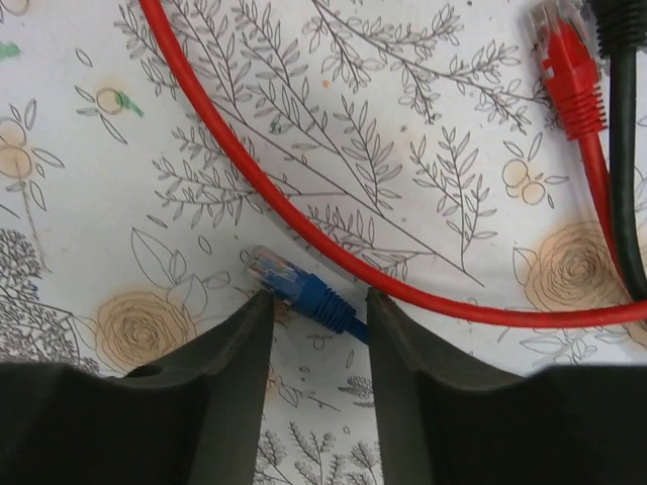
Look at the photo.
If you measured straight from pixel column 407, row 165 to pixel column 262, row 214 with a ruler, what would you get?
~0.054 meters
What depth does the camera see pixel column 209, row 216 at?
~0.143 meters
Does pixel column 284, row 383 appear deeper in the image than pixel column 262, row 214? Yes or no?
Yes
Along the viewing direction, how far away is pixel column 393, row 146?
~0.136 meters
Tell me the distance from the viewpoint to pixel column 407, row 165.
~0.138 meters
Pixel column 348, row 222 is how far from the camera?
~0.144 meters
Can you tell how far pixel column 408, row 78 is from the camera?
~0.129 meters
